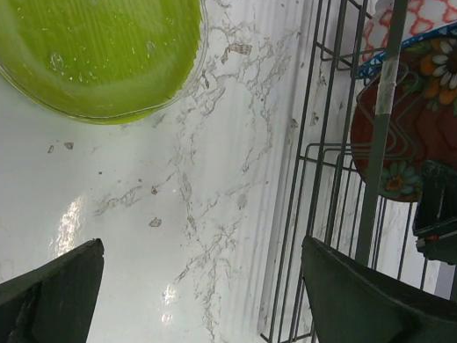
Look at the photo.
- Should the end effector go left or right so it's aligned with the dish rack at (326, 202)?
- Right
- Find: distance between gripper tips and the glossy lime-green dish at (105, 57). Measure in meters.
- About 0.147 m
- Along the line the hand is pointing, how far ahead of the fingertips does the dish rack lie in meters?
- About 0.182 m
